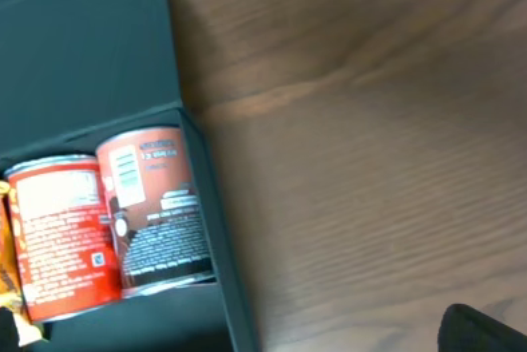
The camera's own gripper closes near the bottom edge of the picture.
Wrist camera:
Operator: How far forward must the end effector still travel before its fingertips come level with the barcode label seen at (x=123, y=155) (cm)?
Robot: Approx. 18.4 centimetres.
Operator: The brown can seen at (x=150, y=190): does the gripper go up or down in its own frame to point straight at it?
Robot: Down.
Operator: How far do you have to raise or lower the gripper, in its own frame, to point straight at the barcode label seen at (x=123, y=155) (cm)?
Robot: Down by 2.9 centimetres.
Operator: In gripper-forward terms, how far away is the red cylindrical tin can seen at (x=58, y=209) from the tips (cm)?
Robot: Approx. 17.2 centimetres.
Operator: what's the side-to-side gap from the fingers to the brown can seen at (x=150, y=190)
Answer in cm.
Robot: Left by 4.5 centimetres.
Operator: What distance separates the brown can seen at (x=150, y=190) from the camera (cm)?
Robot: Approx. 26.8 centimetres.
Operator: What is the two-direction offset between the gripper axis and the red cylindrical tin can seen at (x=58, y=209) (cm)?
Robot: Left by 10.6 centimetres and down by 6.1 centimetres.
